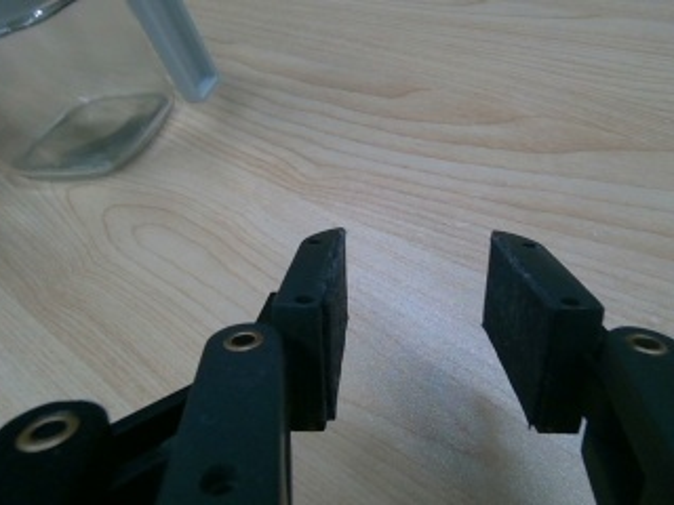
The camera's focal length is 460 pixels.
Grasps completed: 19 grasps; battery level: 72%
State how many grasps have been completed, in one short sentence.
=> 19 grasps have been completed.
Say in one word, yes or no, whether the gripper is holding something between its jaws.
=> No
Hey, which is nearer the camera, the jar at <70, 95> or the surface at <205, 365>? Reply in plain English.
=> The surface at <205, 365> is the nearer one.
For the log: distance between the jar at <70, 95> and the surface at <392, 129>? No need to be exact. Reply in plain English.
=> Around 0.18 metres, point to point.
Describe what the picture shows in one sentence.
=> Two black gripper jaws are open above a light wood-grain surface, with a clear container and a grey plastic piece at the upper left.
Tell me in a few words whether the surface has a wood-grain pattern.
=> Yes, it has wood grain.
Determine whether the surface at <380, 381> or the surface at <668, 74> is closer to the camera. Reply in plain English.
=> The surface at <380, 381> is closest.
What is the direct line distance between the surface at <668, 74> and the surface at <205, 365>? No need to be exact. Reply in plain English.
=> ~0.31 metres
